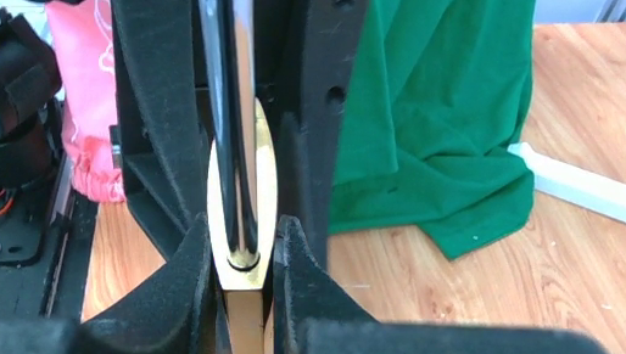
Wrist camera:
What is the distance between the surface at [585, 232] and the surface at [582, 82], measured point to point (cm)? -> Around 24.8 centimetres, point to point.
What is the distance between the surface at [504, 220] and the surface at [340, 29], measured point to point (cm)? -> Around 36.3 centimetres, point to point.
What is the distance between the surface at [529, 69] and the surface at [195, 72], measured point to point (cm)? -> Around 43.5 centimetres, point to point.
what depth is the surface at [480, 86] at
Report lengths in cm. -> Roughly 52.6 centimetres.
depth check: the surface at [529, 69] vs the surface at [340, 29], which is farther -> My answer is the surface at [529, 69].
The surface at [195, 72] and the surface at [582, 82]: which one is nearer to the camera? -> It's the surface at [195, 72].
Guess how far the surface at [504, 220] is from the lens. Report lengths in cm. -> 47.9 centimetres or so.
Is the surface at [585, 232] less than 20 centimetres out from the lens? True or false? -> False.
